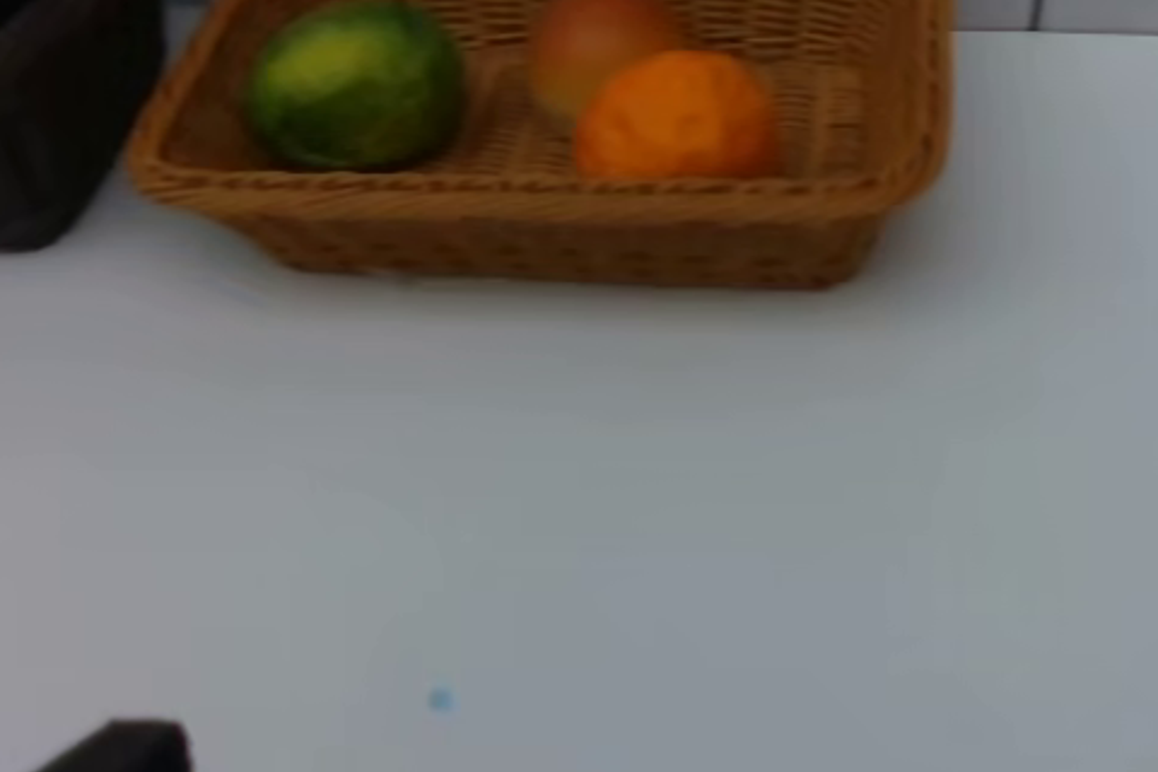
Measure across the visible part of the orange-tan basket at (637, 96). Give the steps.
Real span ≈ 28.9 cm
Endpoints: (158, 96), (949, 96)
Apparent span = 949 - 158 = 791 px
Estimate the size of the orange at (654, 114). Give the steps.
Real span ≈ 6.8 cm
Endpoints: (585, 114), (775, 114)
Apparent span = 775 - 585 = 190 px
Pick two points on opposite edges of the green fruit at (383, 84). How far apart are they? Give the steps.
Real span ≈ 7.9 cm
Endpoints: (249, 84), (464, 84)
Apparent span = 464 - 249 = 215 px
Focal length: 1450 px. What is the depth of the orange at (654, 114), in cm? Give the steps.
Distance from the camera = focal length * real span / apparent span = 1450 * 6.8 / 190 = 51.9 cm
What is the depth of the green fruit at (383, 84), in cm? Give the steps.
Distance from the camera = focal length * real span / apparent span = 1450 * 7.9 / 215 = 53.3 cm
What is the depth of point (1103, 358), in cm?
51.8
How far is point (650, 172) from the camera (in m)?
0.51
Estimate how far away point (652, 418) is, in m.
0.51
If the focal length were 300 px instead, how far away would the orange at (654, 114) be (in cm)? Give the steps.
Distance from the camera = focal length * real span / apparent span = 300 * 6.8 / 190 = 10.7 cm
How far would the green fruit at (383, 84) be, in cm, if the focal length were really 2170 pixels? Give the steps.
Distance from the camera = focal length * real span / apparent span = 2170 * 7.9 / 215 = 79.7 cm
